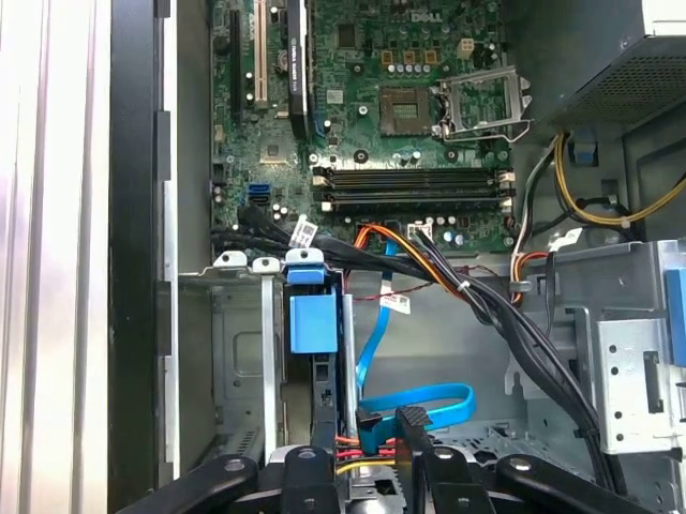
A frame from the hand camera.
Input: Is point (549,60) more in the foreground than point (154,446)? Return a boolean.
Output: False
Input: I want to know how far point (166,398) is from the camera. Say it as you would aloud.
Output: Eighteen centimetres.
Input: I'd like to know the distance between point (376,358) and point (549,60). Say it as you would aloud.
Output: Twenty-six centimetres.
